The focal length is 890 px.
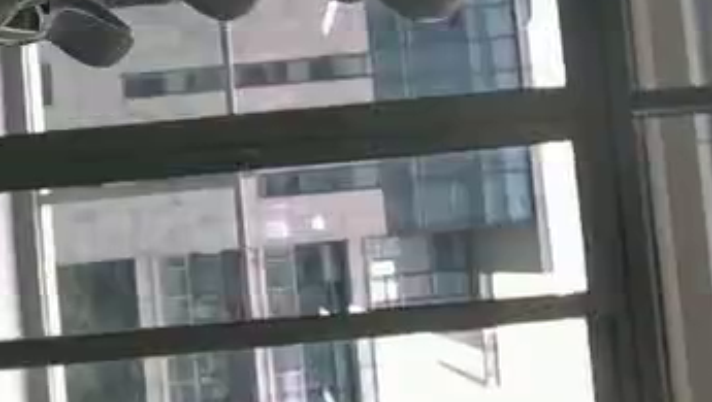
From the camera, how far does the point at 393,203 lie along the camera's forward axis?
2554 millimetres

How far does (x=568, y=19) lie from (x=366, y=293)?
93.0 cm

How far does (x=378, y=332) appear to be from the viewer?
2.585m

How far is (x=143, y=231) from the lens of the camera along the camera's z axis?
251.8 cm

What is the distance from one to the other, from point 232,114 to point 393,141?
452 millimetres

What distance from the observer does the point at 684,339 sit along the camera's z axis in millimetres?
2601

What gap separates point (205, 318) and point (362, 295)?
1.511 ft

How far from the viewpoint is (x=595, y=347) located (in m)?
2.624

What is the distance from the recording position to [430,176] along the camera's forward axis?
8.370 feet

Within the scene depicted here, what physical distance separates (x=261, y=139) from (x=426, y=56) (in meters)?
0.502

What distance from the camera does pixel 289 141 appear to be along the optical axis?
2476mm

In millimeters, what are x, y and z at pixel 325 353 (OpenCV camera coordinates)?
(-98, 450, 2600)

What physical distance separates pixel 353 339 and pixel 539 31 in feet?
3.260

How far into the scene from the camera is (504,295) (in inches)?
102.56

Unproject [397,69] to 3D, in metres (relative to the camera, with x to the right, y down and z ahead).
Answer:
(0.103, -0.359, 2.471)

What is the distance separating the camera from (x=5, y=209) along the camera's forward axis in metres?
2.473

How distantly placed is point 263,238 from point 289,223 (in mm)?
88

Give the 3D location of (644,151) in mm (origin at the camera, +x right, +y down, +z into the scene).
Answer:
(770, -132, 2534)
